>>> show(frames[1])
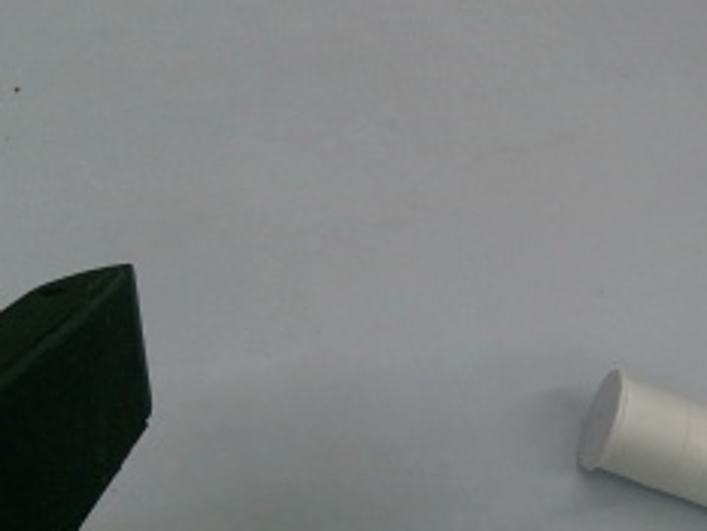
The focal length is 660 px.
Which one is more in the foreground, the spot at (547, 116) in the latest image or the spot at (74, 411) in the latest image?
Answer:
The spot at (74, 411) in the latest image.
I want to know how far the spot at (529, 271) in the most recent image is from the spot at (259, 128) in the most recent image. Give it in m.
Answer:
0.115 m.
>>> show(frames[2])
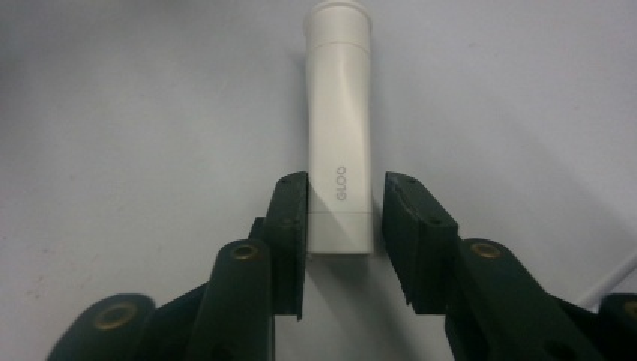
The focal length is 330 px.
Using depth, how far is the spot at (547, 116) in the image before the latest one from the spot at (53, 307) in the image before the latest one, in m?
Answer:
0.237 m.
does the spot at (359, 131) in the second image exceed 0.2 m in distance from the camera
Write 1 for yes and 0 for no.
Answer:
0
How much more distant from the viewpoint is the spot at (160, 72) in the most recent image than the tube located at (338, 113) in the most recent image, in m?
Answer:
0.037 m.
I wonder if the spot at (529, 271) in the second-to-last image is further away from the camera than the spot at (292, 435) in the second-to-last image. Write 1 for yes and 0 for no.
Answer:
1
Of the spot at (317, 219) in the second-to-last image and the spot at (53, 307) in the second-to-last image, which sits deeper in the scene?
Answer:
The spot at (317, 219) in the second-to-last image.
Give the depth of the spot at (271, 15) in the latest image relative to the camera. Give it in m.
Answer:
0.151 m.
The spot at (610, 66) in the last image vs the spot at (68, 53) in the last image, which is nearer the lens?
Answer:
The spot at (610, 66) in the last image.
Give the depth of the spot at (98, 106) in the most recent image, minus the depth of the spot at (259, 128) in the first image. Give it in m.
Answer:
-0.117 m.
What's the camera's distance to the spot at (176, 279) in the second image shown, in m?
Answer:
0.113 m.
